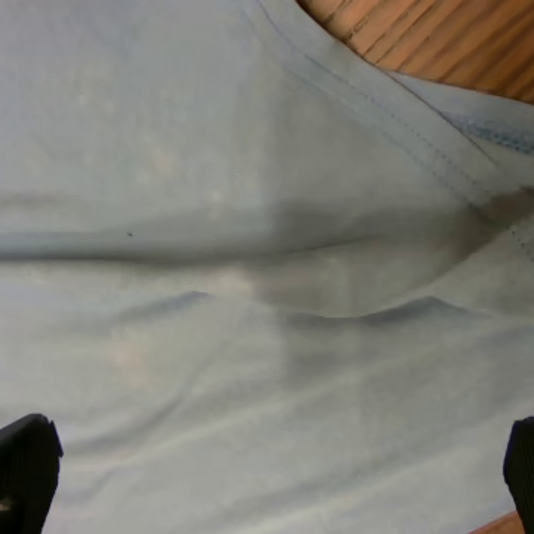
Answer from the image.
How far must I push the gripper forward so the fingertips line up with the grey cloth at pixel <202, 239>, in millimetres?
Around 114 millimetres forward.
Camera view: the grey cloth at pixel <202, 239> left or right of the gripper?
The grey cloth at pixel <202, 239>? left.
